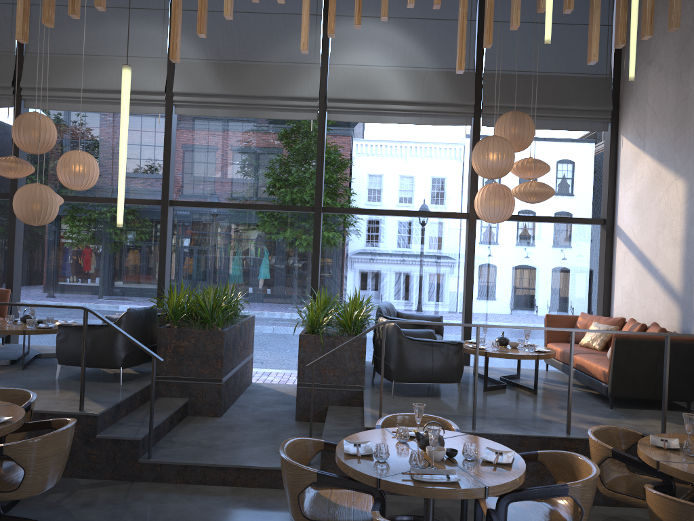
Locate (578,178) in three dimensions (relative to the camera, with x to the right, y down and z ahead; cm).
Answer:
(961, -339, 2497)

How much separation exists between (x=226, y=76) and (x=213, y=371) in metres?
4.06

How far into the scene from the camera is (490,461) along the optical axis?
339 centimetres

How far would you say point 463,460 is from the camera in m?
3.44

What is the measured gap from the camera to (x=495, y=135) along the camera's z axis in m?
6.64

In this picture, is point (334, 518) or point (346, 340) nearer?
point (334, 518)

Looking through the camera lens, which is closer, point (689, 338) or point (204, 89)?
point (689, 338)

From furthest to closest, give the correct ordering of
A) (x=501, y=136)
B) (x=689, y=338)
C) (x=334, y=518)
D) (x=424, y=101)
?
(x=424, y=101) > (x=501, y=136) > (x=689, y=338) > (x=334, y=518)

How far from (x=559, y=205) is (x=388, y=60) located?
61.9 ft

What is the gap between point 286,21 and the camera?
8.08m

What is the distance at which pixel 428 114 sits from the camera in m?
8.02

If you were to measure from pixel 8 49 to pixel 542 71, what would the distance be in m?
7.20

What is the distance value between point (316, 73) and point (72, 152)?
323 centimetres

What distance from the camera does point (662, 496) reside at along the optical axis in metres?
3.03

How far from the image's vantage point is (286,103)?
8.03 meters

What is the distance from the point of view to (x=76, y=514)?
422 cm

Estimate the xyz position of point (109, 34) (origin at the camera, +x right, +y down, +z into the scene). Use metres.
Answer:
(-3.21, -3.06, 8.13)

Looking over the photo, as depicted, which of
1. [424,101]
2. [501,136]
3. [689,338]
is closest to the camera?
[689,338]

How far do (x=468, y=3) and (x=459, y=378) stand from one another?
5.07m

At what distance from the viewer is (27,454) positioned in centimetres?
349

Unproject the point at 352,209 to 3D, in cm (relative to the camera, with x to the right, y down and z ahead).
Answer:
(8, -69, 809)

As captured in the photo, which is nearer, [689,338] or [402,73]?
[689,338]

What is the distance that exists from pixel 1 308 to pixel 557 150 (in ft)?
73.0
